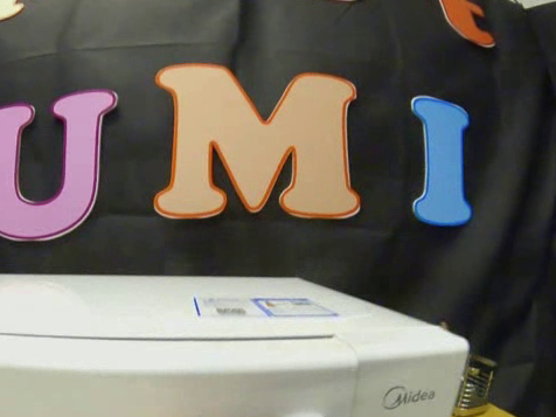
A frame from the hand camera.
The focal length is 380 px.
<question>Length of the straight line joining the point at (223, 271) and the point at (81, 227) in m? Return JSON.</question>
<answer>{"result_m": 0.244}</answer>
<question>What's the length of the vector from the point at (511, 408) to the point at (498, 172) in m? Return JSON.</question>
<answer>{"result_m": 0.690}</answer>
<question>camera to the point at (498, 172) distance pls
In m, please. Return JSON.</question>
<answer>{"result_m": 0.731}</answer>
<question>Estimate, in the real 3D scene, the distance from the point at (257, 103) to the point at (322, 254). In m, please. Return JSON.</question>
<answer>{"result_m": 0.303}</answer>
<question>what depth is the point at (181, 217) at
In m, please. Return JSON.</question>
<answer>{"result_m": 0.557}</answer>
<question>Distance of the point at (223, 271) from camera < 1 m? Return JSON.</question>
<answer>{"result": true}</answer>
<question>i need the depth for the point at (322, 254)
In m, please. Return JSON.</question>
<answer>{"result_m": 0.608}</answer>
